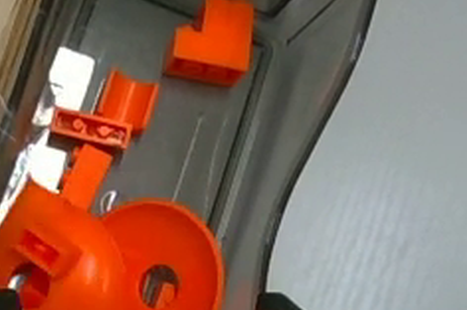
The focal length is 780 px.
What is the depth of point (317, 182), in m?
0.258
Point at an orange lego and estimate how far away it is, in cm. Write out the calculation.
Pixel: (208, 50)
Opposite edges: (176, 30), (251, 49)
Size in pixels = √((251 - 176)² + (49 - 30)²) = 77 px
Actual size ≈ 2.4 cm
Depth = focal length · actual size / size in pixels = 780 · 2.4 / 77 = 24.3 cm
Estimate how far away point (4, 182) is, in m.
0.210
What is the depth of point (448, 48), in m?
0.276
